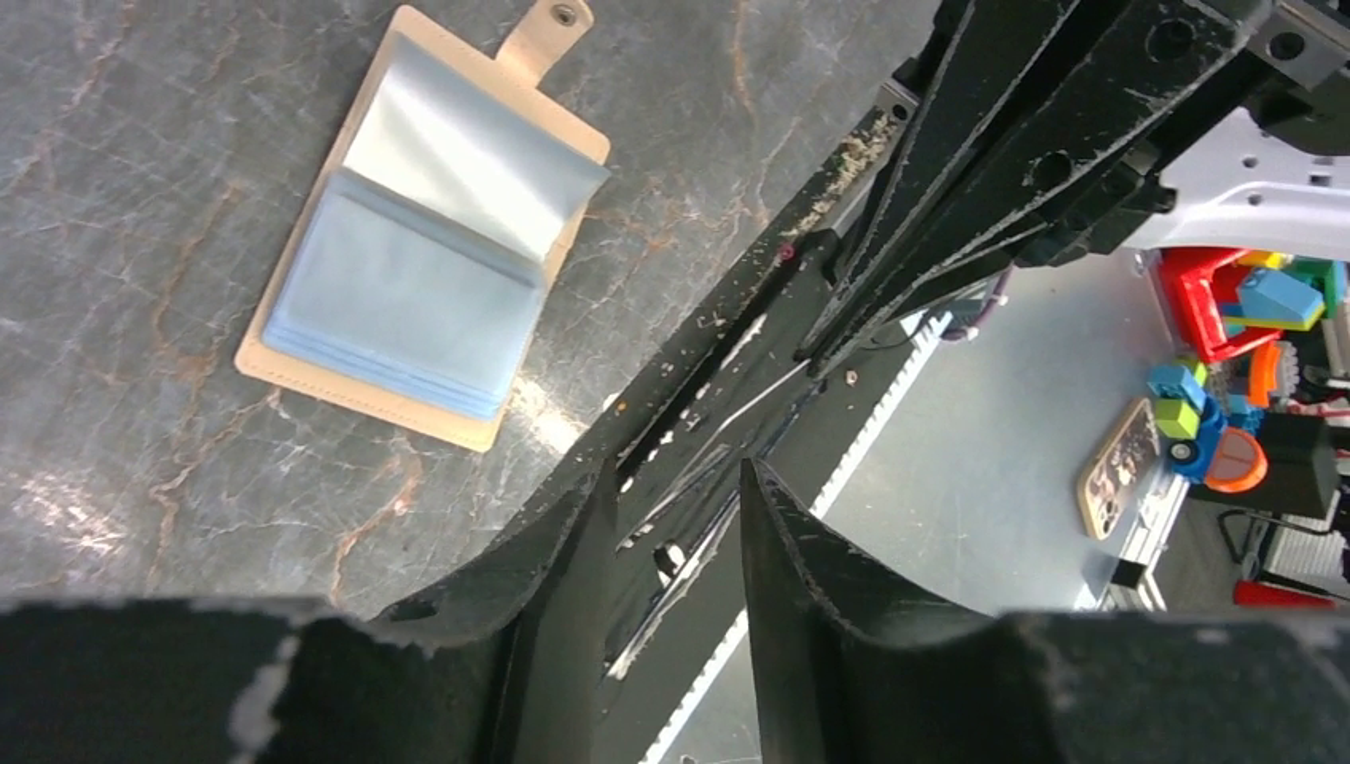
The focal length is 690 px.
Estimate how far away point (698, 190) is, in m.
0.369
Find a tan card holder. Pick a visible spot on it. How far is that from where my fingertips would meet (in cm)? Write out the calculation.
Where the fingertips would meet: at (676, 470), depth ≈ 14.9 cm
Tan card holder: at (422, 239), depth ≈ 27.6 cm
Forward = object depth - fingertip depth = 27.6 - 14.9 = 12.7 cm
Right of the fingertips ≈ -10.4 cm
Down from the fingertips ≈ -7.7 cm
Total distance = √(forward² + right² + down²) = √(12.7² + (-10.4)² + (-7.7)²) = 18.1 cm
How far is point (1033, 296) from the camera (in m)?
0.568
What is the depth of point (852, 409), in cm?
44.5
